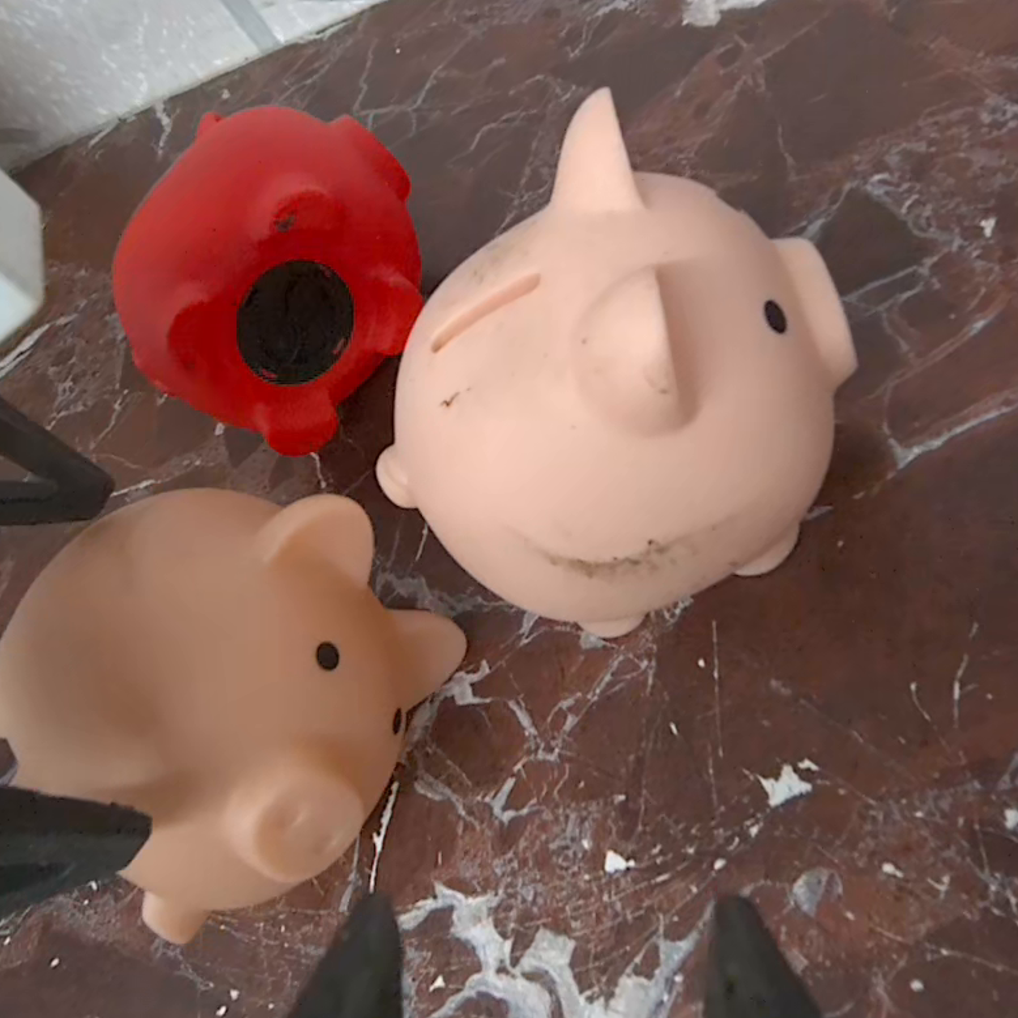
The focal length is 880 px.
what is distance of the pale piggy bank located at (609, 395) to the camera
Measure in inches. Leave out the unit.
7.2
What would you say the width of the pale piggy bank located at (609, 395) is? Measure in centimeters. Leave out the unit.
10.4
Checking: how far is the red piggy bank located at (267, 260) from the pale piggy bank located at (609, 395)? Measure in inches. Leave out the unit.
6.7
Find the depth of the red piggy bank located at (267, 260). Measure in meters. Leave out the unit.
0.304
